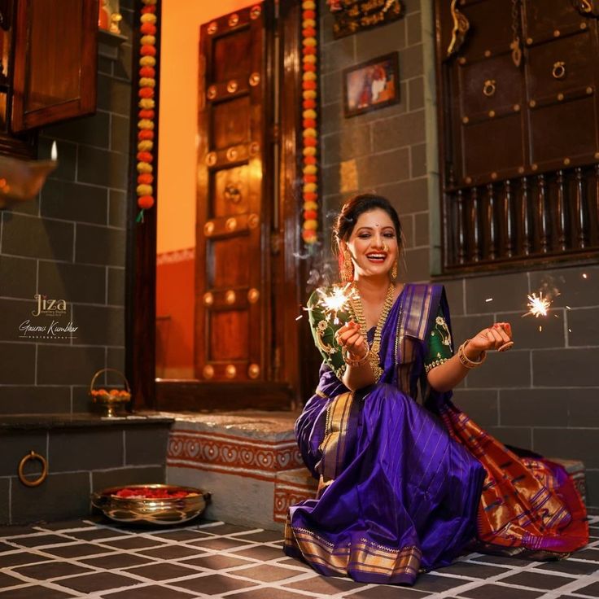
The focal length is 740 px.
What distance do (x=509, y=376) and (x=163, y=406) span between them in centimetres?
223

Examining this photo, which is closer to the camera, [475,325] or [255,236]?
[475,325]

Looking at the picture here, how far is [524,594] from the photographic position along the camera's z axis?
2.04 m

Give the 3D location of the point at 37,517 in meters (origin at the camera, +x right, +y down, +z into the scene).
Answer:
(-1.17, 0.97, 3.29)

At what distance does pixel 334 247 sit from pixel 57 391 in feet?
5.65

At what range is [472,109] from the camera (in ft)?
14.0

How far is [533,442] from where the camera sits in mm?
3811

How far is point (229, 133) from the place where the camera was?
17.7ft

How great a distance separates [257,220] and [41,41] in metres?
1.92

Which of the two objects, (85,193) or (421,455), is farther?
(85,193)

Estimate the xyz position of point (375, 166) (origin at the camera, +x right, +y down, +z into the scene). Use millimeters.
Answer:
(478, -836, 4641)

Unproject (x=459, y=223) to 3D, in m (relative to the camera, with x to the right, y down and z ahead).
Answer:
(0.93, -0.44, 4.29)

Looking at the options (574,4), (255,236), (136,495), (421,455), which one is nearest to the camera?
(421,455)

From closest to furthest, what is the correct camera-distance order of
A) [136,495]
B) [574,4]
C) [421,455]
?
[421,455] < [136,495] < [574,4]

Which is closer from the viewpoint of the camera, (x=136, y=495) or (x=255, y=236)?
(x=136, y=495)

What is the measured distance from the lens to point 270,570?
93.7 inches

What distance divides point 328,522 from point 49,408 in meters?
1.96

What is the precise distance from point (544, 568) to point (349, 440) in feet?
2.41

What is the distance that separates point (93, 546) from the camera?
279cm

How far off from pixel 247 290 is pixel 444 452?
293 centimetres

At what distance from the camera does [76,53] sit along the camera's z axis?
3.47 m

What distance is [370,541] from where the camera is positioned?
2293mm

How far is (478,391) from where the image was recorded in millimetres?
4043
